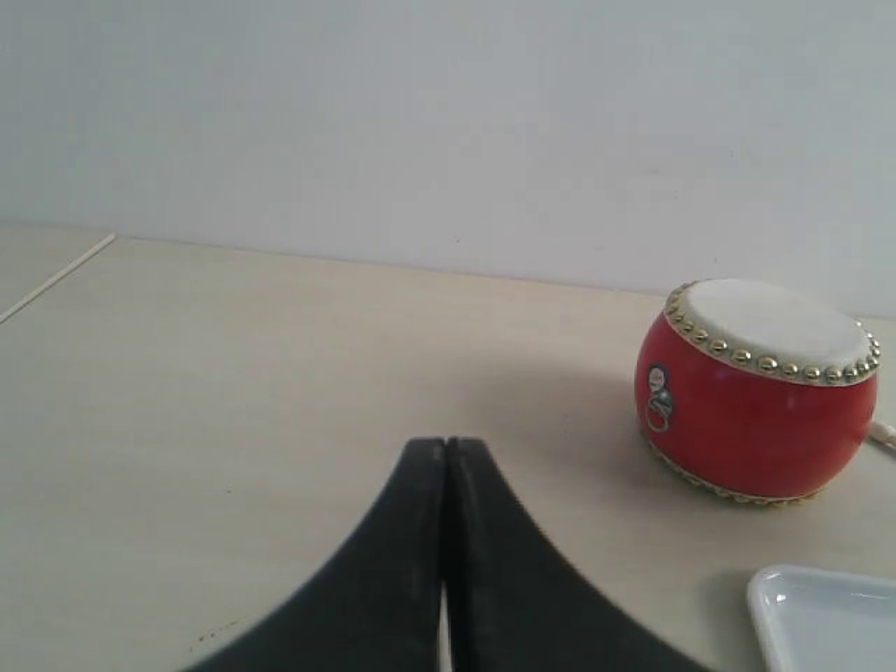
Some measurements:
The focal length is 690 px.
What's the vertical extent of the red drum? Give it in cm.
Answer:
It stands 10.9 cm high.
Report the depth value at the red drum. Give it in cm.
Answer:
Around 39.0 cm.
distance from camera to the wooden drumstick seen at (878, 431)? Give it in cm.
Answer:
It's 51.6 cm away.
